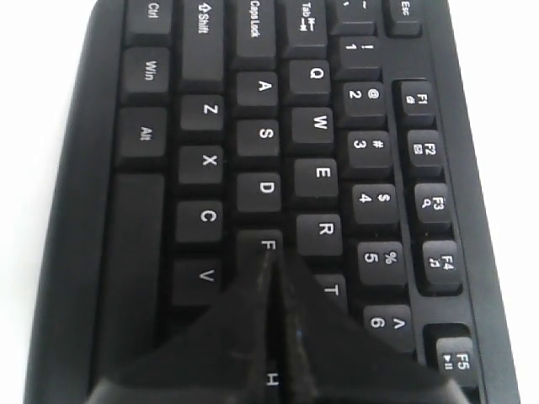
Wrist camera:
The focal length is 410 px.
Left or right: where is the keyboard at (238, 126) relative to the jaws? Left.
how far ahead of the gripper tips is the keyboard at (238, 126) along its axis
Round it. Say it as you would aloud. Four centimetres.
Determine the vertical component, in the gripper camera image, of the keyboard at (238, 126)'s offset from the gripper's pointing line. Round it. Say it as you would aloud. Up: four centimetres.
